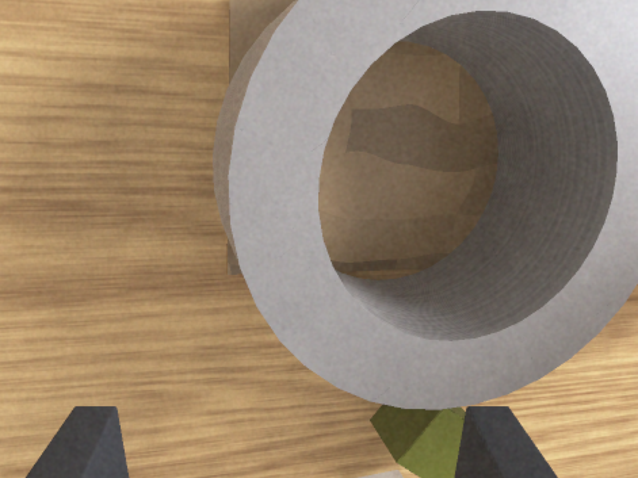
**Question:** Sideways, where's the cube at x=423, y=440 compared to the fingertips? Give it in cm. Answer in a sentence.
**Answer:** The arm's lateral step to align the jaws with the cube at x=423, y=440 is 4.3 cm right.

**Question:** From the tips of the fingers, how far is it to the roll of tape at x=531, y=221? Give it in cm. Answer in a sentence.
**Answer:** The distance separating the roll of tape at x=531, y=221 from the fingertips is 9.8 cm.

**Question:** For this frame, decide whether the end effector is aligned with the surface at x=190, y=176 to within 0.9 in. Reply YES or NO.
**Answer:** NO

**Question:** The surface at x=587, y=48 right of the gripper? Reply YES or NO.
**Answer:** YES

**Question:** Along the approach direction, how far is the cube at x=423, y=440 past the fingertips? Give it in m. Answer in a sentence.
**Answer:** For the fingertips to be even with the cube at x=423, y=440, the arm must advance 0.046 m.

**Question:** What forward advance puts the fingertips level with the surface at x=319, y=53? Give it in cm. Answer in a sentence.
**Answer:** To be level with the surface at x=319, y=53, the gripper must still advance 2.9 cm.

